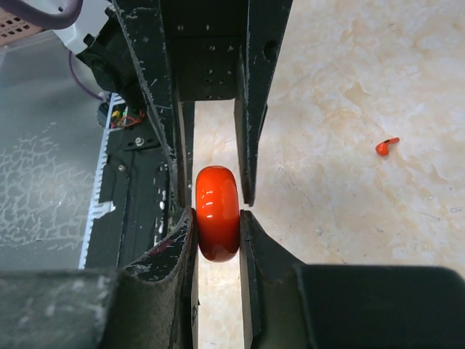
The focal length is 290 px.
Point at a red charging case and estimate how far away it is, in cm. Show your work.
Pixel: (216, 211)
Edges: (215, 165), (220, 261)
Size in the image = √((220 − 215)² + (261 − 165)²) = 96 px
Actual size ≈ 4.5 cm
Distance = focal length × actual size / size in the image = 290 × 4.5 / 96 = 13.6 cm
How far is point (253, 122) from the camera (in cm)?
14.4
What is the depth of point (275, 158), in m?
0.39
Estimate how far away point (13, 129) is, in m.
0.57
